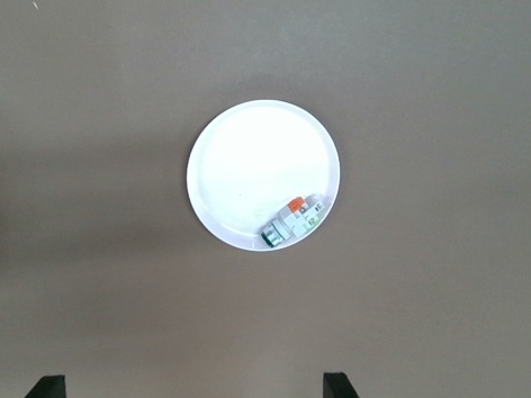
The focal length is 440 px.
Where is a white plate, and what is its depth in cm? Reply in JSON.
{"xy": [264, 153], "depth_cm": 52.7}
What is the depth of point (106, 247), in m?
0.560
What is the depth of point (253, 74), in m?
0.504
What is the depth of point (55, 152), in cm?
52.2
